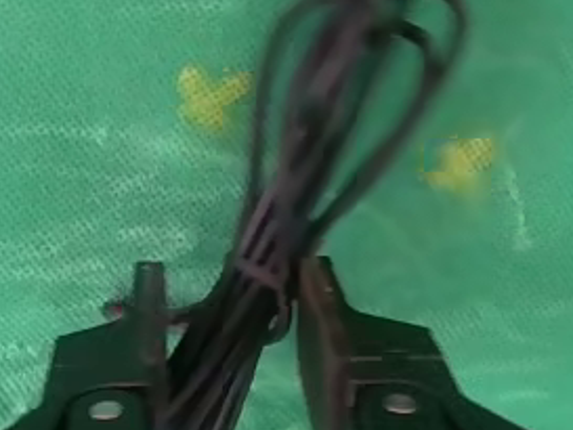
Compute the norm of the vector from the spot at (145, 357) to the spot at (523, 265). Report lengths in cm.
11.1cm
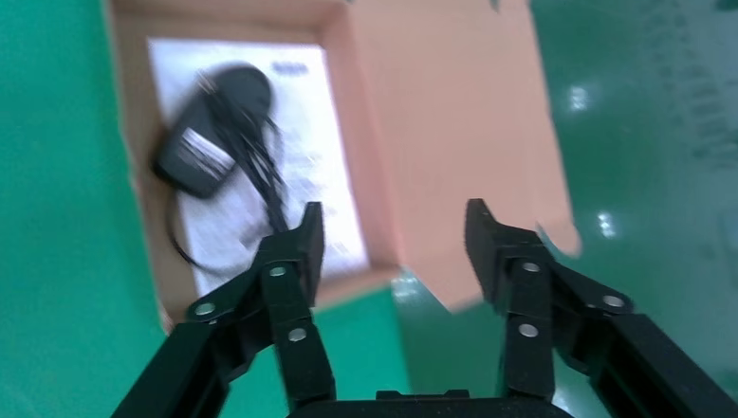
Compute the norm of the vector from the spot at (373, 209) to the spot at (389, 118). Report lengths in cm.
7.9cm
